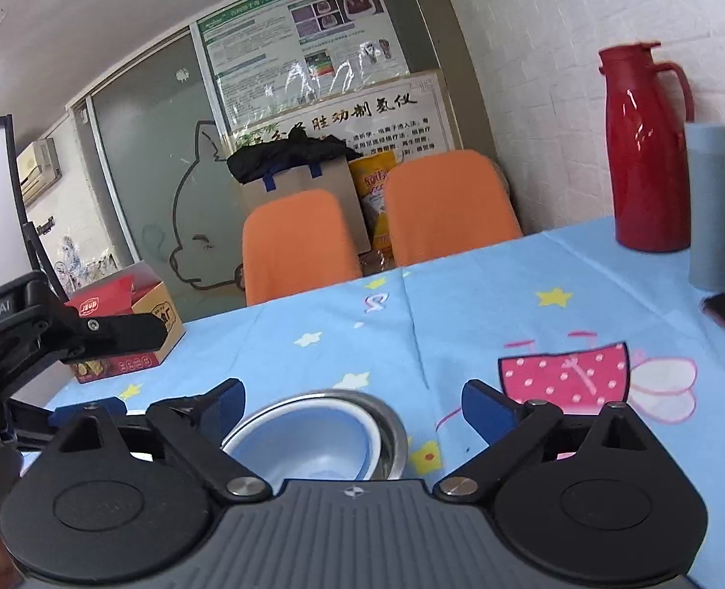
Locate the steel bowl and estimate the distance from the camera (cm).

x=391, y=428, 21.2 centimetres

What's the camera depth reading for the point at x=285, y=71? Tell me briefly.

123.2 centimetres.

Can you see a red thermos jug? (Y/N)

Y.

